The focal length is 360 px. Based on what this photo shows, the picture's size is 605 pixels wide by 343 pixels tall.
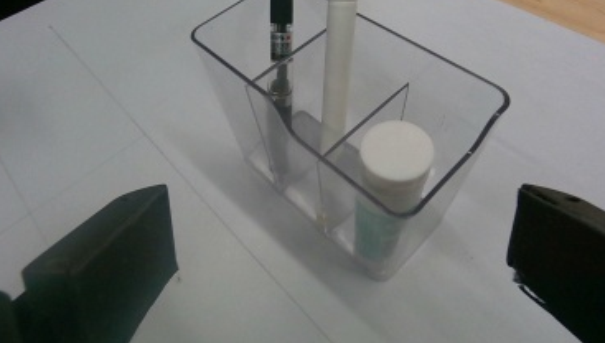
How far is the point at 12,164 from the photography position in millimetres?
268

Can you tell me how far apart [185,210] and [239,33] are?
116 mm

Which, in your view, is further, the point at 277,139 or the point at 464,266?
the point at 464,266

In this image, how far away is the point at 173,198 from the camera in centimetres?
23.9

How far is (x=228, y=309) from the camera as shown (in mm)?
196

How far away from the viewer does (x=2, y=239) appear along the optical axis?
234 millimetres

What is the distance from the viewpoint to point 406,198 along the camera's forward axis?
12.4 centimetres

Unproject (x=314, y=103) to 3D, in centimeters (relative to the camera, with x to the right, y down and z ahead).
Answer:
(0.6, -3.7, 19.4)

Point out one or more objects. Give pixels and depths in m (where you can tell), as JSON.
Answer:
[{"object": "white pen", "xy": [338, 55], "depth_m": 0.162}, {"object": "black pen", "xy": [281, 30], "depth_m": 0.185}, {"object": "white-capped tube", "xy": [396, 157], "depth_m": 0.122}, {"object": "clear plastic organizer", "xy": [454, 104]}]

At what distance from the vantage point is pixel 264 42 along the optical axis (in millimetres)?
197

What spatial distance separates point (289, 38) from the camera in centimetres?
18.8

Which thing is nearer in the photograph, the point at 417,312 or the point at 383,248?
the point at 383,248

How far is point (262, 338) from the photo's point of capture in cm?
18.6

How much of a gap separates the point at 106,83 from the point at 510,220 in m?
0.322

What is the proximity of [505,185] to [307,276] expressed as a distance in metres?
0.134

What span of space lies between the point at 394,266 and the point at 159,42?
28.6cm

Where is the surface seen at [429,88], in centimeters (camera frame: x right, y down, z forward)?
(5.5, -3.6, 15.6)

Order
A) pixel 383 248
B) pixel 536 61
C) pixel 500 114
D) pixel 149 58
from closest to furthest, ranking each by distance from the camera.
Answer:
pixel 500 114
pixel 383 248
pixel 536 61
pixel 149 58
